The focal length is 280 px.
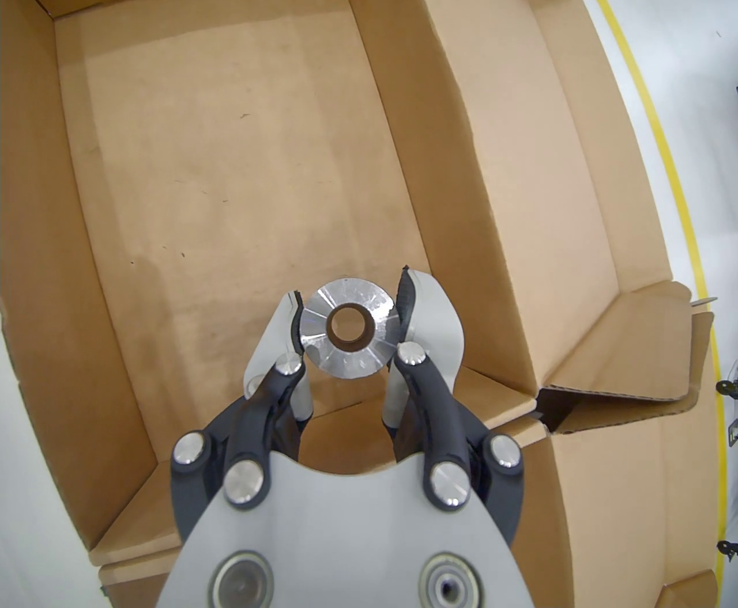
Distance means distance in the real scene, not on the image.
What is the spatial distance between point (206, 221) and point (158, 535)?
159 mm

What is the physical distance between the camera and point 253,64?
17.6 centimetres

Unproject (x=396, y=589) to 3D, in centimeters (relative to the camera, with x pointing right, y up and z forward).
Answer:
(0.6, -5.0, 4.3)

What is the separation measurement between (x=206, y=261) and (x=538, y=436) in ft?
0.681

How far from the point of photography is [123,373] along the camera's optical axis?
15.5 centimetres

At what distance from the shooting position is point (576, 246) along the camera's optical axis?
0.604ft

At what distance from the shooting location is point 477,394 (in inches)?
5.80

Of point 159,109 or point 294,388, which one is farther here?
point 159,109

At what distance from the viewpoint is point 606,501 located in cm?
15.6

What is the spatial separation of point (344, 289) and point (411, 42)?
0.144 metres

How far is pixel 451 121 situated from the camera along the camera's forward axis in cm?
13.7

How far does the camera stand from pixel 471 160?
13.1 centimetres

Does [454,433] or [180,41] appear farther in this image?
[180,41]

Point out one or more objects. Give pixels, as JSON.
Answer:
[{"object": "silvery metal ring", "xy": [319, 335]}]

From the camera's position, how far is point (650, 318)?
18.2cm

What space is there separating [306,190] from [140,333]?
0.134 metres

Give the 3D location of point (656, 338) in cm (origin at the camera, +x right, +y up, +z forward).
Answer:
(18.2, -2.8, 15.4)

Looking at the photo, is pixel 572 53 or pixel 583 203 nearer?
pixel 583 203
